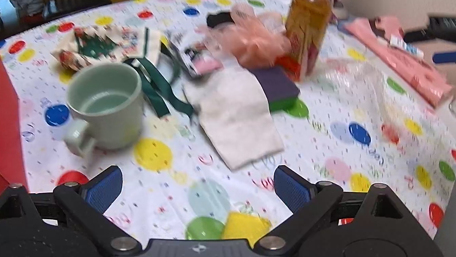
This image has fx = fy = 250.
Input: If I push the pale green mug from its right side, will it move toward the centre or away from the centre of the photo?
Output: away from the centre
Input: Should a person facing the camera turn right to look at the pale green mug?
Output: yes
